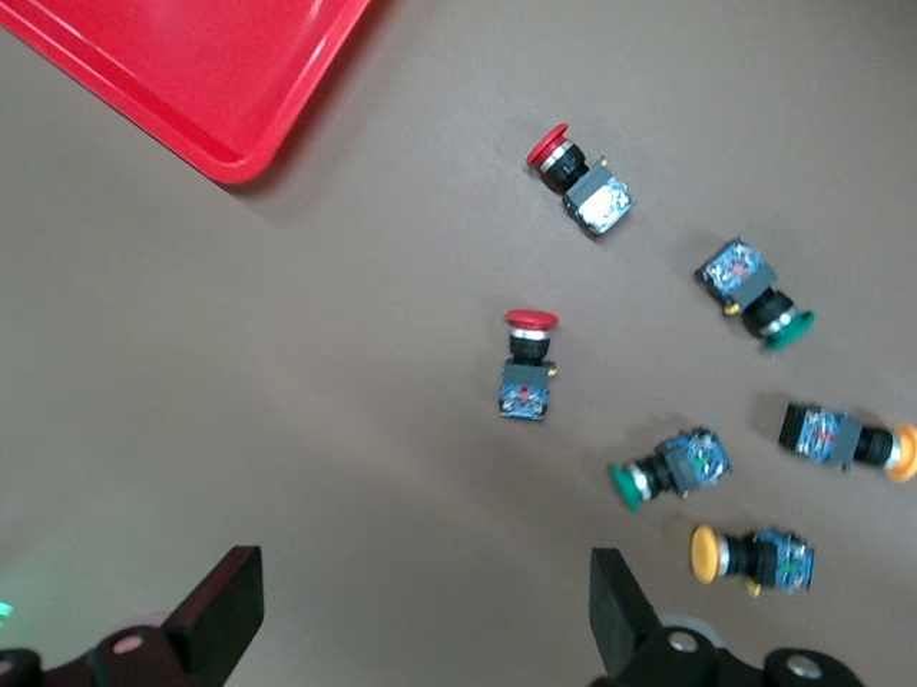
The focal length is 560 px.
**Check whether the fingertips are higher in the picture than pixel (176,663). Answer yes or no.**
yes

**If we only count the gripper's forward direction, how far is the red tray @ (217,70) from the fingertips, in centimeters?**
29.1 centimeters

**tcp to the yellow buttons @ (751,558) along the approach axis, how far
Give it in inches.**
8.8 inches

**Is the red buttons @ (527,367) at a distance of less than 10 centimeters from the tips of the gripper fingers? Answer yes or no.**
no

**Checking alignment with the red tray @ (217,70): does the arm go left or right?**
left

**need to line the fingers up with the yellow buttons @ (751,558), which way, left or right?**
right

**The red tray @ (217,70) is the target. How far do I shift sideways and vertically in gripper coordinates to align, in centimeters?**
left 18.3 centimeters / up 25.7 centimeters

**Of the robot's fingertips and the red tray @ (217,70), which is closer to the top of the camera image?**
the red tray @ (217,70)

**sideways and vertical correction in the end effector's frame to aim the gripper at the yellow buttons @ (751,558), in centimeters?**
right 21.7 centimeters / down 10.8 centimeters

